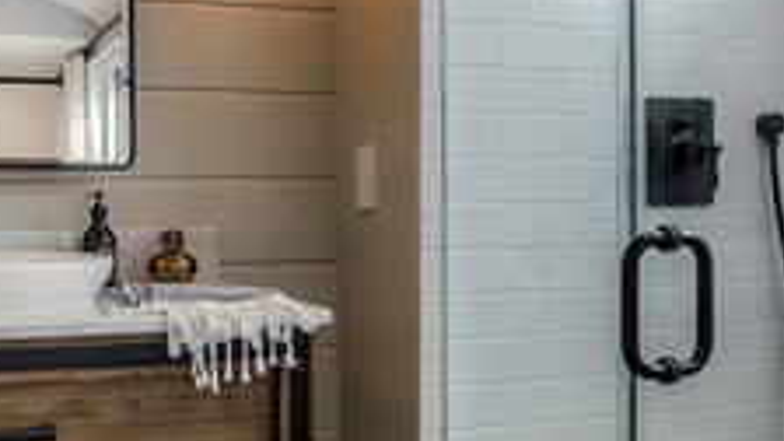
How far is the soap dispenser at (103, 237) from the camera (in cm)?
195.5
